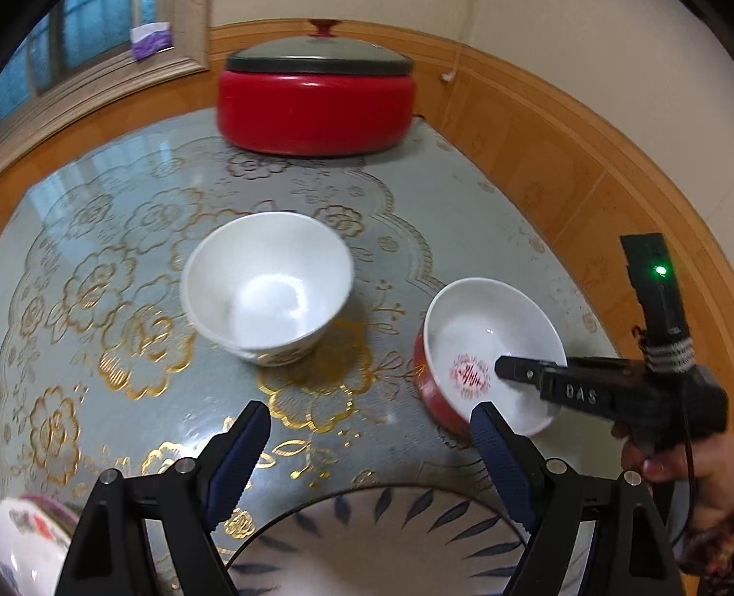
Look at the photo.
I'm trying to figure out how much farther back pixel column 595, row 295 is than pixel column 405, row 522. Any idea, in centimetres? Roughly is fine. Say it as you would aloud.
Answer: seventy-one centimetres
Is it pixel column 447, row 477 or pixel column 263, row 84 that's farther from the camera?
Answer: pixel column 263, row 84
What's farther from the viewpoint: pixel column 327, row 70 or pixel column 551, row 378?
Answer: pixel column 327, row 70
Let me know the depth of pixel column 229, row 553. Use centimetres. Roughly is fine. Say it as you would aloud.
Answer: thirteen centimetres
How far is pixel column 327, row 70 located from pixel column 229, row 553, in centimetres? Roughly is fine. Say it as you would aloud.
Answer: forty-seven centimetres
